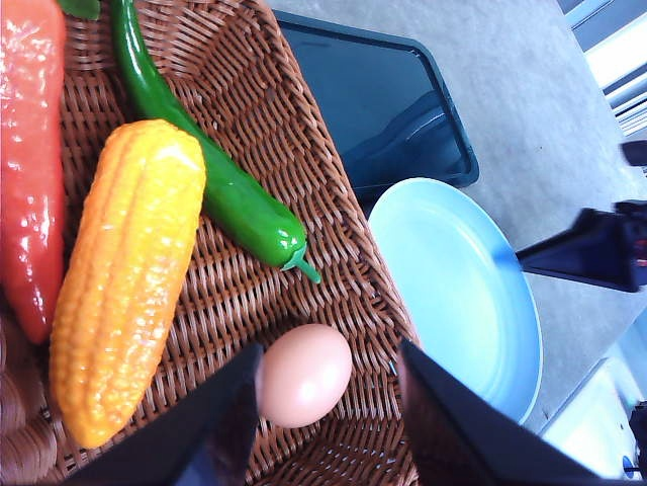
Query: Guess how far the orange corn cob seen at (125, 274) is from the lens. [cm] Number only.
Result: 18.1
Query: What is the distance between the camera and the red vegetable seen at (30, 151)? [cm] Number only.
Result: 18.2
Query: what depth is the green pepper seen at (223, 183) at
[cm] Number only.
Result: 24.4
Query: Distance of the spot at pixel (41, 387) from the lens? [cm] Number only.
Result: 18.8
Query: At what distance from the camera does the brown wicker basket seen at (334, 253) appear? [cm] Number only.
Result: 26.2
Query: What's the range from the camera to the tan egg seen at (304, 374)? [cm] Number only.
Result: 21.9
